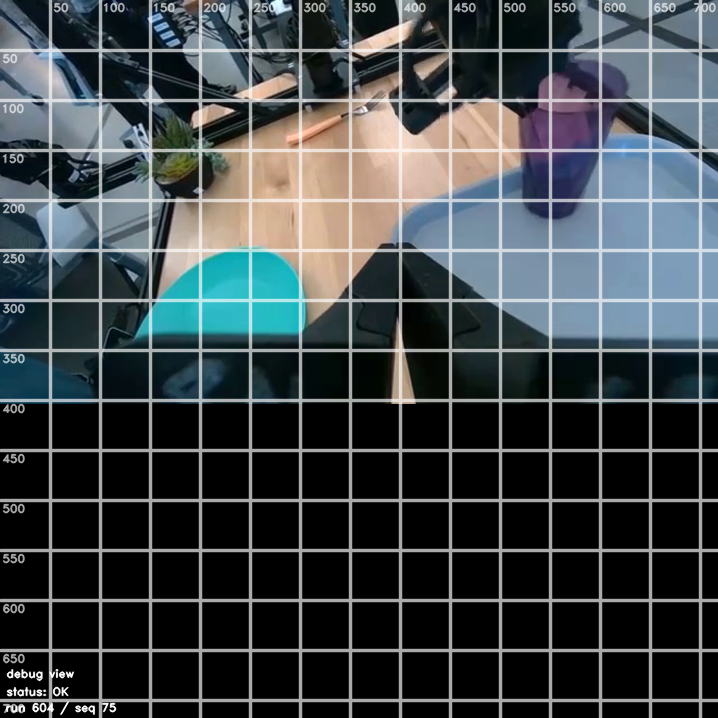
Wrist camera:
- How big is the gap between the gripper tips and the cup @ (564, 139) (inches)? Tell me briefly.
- That's about 11.4 in.
